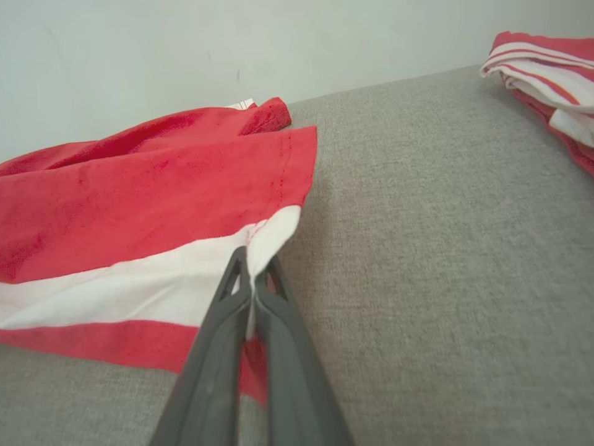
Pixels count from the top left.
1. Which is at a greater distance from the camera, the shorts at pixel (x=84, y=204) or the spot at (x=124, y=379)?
The shorts at pixel (x=84, y=204).
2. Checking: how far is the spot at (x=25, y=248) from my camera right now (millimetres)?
Around 149 mm.
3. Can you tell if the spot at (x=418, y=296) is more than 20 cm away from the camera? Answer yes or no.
No.
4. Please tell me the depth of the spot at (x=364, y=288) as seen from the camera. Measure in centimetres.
Around 13 cm.
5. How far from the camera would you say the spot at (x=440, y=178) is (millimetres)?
Around 173 mm.
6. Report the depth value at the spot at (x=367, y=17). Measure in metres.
Around 0.41 m.
